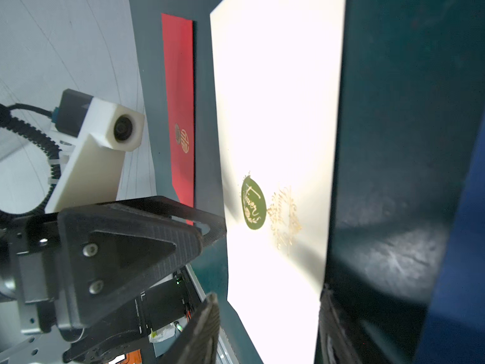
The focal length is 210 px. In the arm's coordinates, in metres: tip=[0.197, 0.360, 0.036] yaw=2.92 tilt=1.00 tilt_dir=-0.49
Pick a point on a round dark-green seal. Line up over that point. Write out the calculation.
Round dark-green seal: pixel (253, 198)
Where the gripper would land: (303, 287)
Error right in the picture ≈ -0.045 m
Error up in the picture ≈ 0.033 m
Picture right, in the arm's axes = (cos(yaw), sin(yaw)) = (cos(2.92), sin(2.92)) = (-0.976, 0.220)
Picture up, in the arm's axes = (-sin(yaw), cos(yaw)) = (-0.220, -0.976)
Move = error right × picture right + error up × picture up = -0.045 × (-0.976, 0.220) + 0.033 × (-0.220, -0.976) = (0.037, -0.042) m
New position = tip + move = (0.197, 0.360) + (0.037, -0.042) = (0.234, 0.318) m
Distance to move = √(0.037² + (-0.042)²) = 0.056 m
Already lined up (within 0.02 m)? 0.056 ≥ 0.02, so no
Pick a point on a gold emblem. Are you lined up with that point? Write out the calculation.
Gold emblem: pixel (286, 226)
Where the gripper would land: (303, 287)
Error right in the picture ≈ -0.013 m
Error up in the picture ≈ 0.027 m
Picture right, in the arm's axes = (cos(yaw), sin(yaw)) = (cos(2.92), sin(2.92)) = (-0.976, 0.220)
Picture up, in the arm's axes = (-sin(yaw), cos(yaw)) = (-0.220, -0.976)
Move = error right × picture right + error up × picture up = -0.013 × (-0.976, 0.220) + 0.027 × (-0.220, -0.976) = (0.007, -0.029) m
New position = tip + move = (0.197, 0.360) + (0.007, -0.029) = (0.204, 0.331) m
Distance to move = √(0.007² + (-0.029)²) = 0.030 m
Lined up (within 0.02 m)? 0.030 ≥ 0.02, so no
